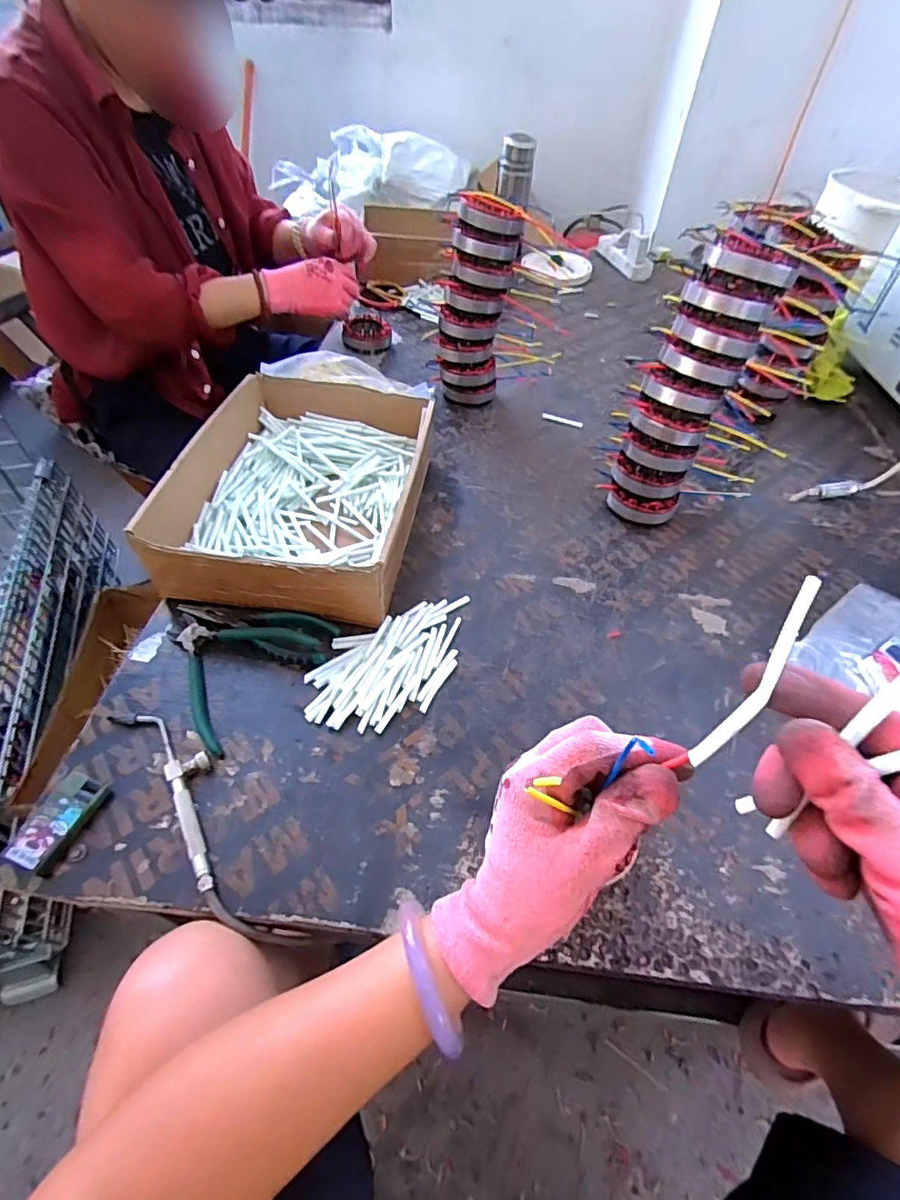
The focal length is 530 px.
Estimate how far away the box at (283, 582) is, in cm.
60.9
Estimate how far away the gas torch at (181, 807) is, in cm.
42.0
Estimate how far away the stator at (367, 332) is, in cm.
92.2
